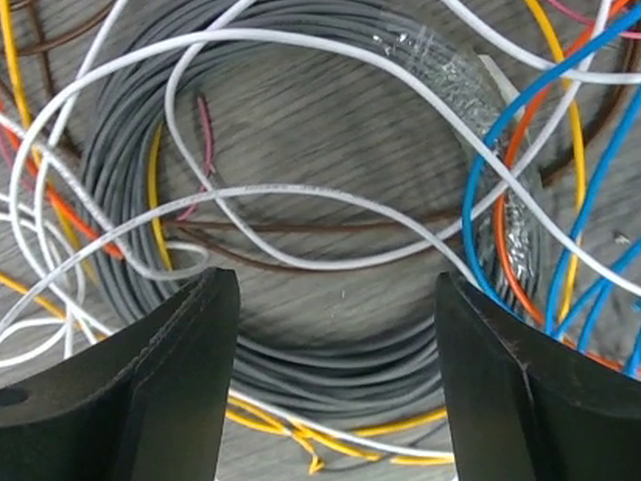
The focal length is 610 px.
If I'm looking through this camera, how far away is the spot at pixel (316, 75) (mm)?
The spot at pixel (316, 75) has a depth from the camera of 143 millimetres.
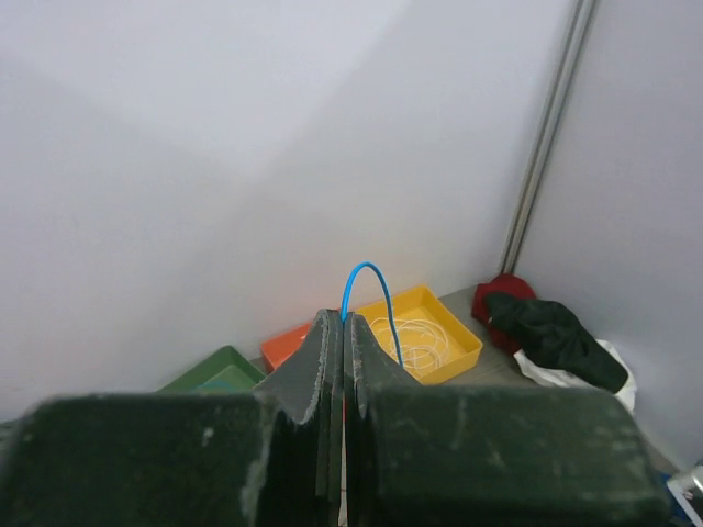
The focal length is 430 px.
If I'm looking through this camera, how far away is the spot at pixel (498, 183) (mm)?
The spot at pixel (498, 183) has a depth from the camera of 869 millimetres.
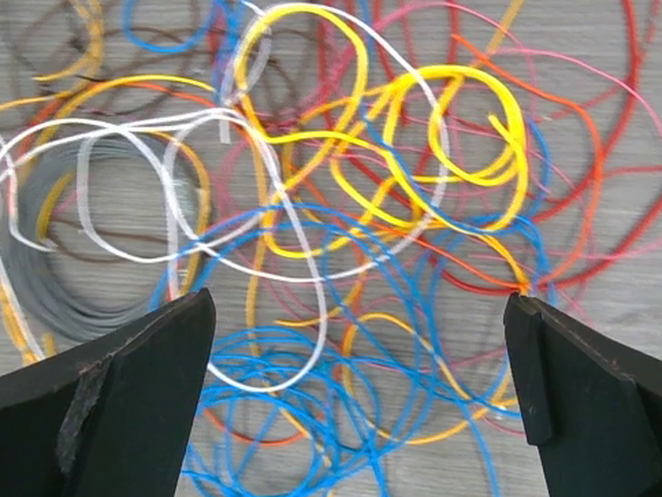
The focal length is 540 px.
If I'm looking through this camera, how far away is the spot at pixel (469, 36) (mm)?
The spot at pixel (469, 36) has a depth from the camera of 285 millimetres.
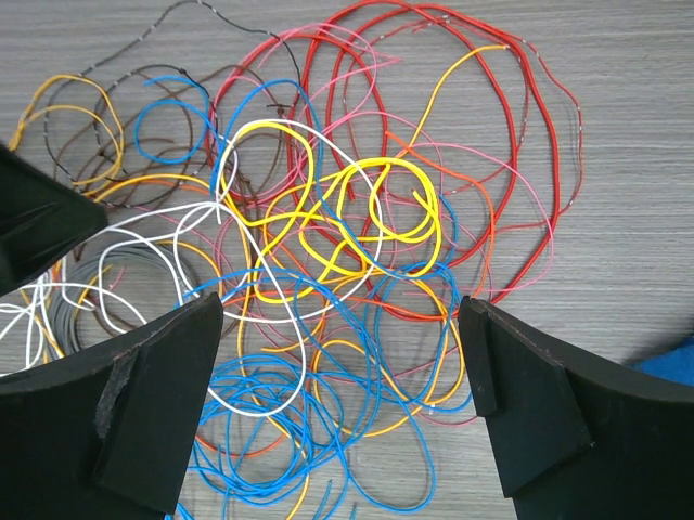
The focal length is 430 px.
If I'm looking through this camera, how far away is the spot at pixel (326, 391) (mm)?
The spot at pixel (326, 391) has a depth from the camera of 294 millimetres.
